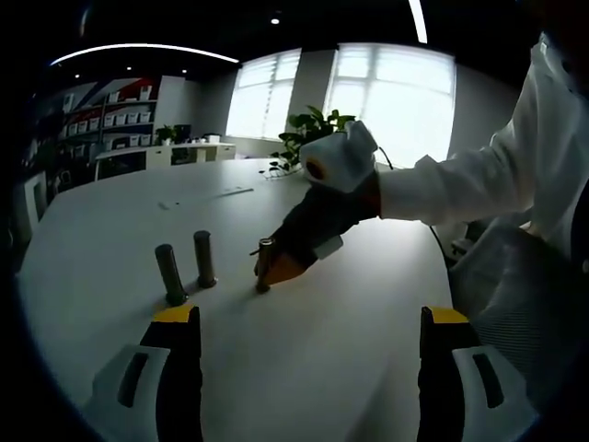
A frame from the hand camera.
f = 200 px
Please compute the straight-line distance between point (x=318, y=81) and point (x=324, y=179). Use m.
Around 3.023 metres, point to point.

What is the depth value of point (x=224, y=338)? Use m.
Point (x=224, y=338) sits about 0.147 metres away.

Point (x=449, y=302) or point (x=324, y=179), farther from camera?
Point (x=449, y=302), by depth.

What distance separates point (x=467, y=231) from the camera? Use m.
Approximately 1.556 metres.

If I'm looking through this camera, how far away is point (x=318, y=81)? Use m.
About 2.353 metres.

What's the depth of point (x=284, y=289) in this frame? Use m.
0.228 metres.

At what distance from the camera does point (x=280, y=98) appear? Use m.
About 2.901 metres from the camera.

